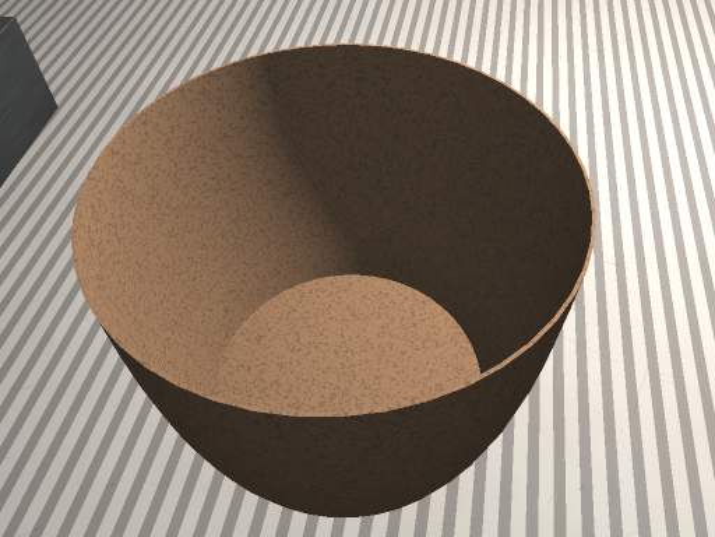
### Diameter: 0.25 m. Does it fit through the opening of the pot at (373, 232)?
no

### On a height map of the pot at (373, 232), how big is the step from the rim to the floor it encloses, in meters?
0.13

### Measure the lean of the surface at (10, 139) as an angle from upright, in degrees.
0

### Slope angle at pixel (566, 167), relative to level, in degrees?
90

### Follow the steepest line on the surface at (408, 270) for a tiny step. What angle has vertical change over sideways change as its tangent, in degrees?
72

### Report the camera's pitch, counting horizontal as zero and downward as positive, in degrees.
51

